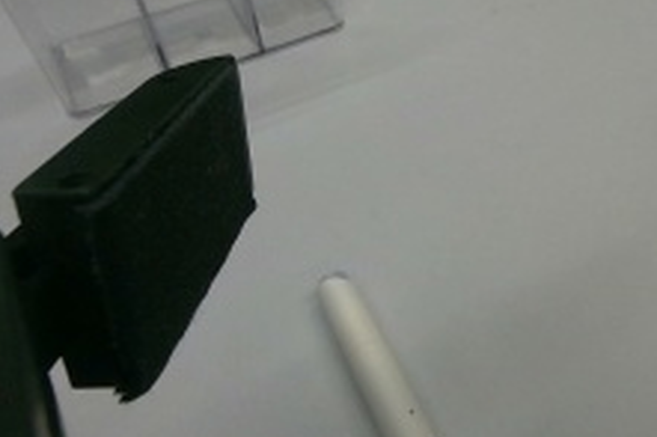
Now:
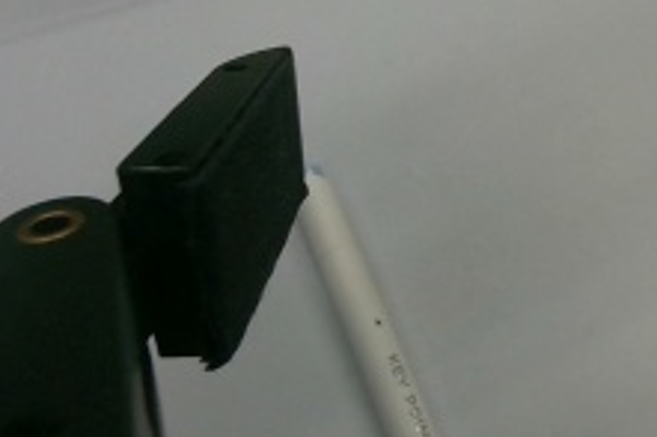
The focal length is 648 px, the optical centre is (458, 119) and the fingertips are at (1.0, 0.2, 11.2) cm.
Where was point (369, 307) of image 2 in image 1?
[400, 399]
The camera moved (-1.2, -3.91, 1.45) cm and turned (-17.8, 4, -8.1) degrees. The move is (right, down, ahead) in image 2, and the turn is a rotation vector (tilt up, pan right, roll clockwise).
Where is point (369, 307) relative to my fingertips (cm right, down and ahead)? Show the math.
In image 1: (400, 399)
Lens distortion: small
Without the rotation = (400, 399) rotated by (17.8, -4, 8.1) degrees = (337, 171)
Parallax in y = 171 - 307 = -136 px
Pixels from centre = 171 - 119 = 52 px
Depth = (focal length × move down - pixels from centre × move ahead) / parallax = (648 × (-3.91) - 52 × 1.45) / (-136) = (-2533.68 - 75.4) / (-136) = -2609.08 / (-136) = 19.2 cm
Right of the camera = (x - centre x) × depth / focal length = (369 - 458) × 19.2 / 648 = -2.6 cm
Down from the camera = (y - centre y) × depth / focal length = (307 - 119) × 19.2 / 648 = 5.6 cm
Offset = (right, down, depth) - fingertips = (-2.6, 5.6, 19.2) - (1.0, 0.2, 11.2) = (-3.6, 5.4, 8.0) cm
Between the fingers? no
